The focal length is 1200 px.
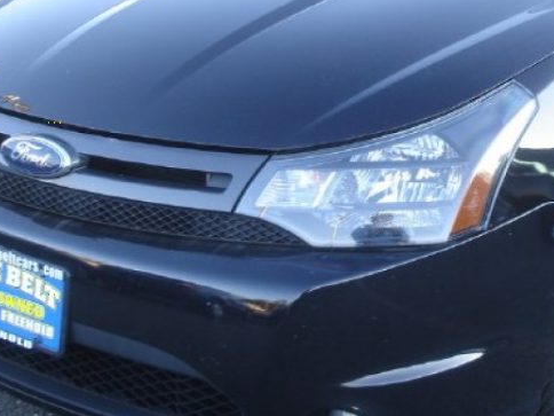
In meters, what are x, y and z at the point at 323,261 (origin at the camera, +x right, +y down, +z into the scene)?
(0.09, 0.10, 2.27)

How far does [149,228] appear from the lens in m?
2.38

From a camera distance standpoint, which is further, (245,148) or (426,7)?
(426,7)

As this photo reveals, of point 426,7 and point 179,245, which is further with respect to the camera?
point 426,7

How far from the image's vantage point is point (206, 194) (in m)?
2.36

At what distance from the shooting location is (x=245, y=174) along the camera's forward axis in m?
2.36

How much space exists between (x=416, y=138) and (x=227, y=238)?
417 mm

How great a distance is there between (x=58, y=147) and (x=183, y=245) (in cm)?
37

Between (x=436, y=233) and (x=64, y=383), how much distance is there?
0.86m

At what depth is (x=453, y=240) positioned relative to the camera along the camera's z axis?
7.51ft

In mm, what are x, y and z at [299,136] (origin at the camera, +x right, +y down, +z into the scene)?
(44, -140, 2376)

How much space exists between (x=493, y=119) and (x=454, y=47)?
29 cm

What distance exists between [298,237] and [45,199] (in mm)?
552

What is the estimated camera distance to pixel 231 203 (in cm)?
234

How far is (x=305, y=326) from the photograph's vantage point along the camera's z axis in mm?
2265

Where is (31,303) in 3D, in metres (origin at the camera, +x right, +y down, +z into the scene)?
(-0.50, 0.19, 2.50)

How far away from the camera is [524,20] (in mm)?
2713

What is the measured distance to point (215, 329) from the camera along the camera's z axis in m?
2.30

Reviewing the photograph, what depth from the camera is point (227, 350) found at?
2.31 m

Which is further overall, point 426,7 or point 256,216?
point 426,7

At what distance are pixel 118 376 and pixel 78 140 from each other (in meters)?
0.49
